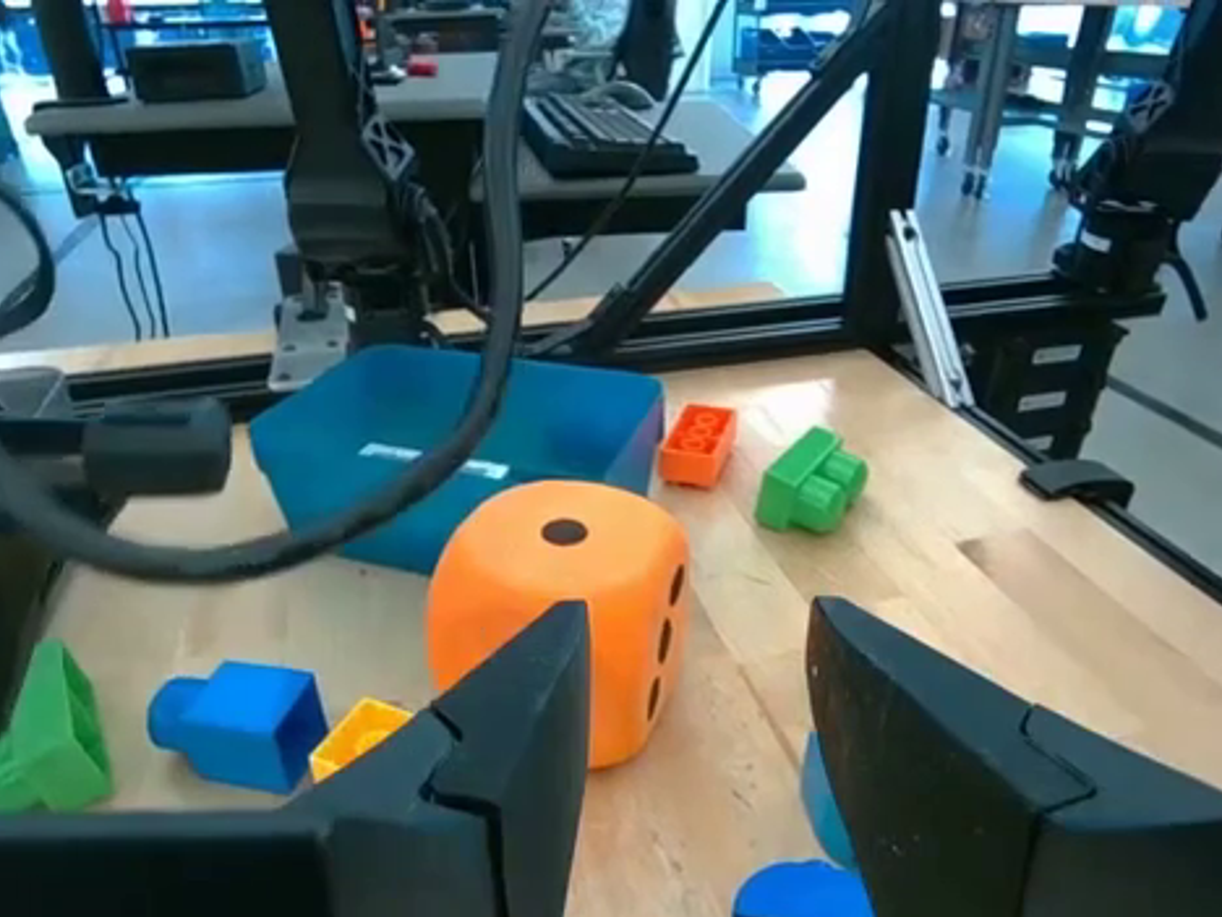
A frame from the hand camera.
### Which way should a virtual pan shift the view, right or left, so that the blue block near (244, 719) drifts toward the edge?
right

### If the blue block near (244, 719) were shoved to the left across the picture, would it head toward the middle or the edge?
the edge

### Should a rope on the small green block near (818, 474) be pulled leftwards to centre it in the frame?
yes

